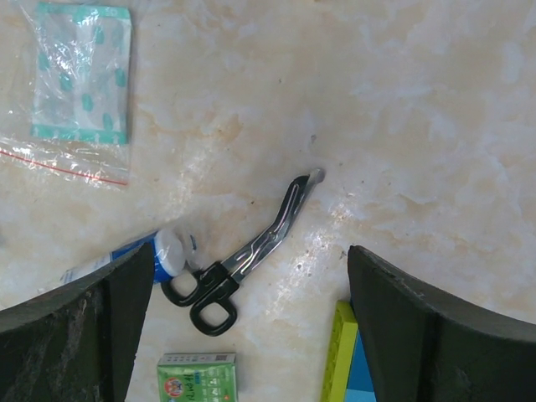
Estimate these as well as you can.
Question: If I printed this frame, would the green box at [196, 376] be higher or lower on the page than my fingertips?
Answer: Lower

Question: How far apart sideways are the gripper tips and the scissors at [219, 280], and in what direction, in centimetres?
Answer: Left: 2.6 cm

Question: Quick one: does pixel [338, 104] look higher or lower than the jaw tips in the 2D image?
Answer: Higher

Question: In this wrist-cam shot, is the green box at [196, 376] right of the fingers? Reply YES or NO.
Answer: NO

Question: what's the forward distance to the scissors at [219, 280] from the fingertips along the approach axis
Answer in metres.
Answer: ~0.047 m

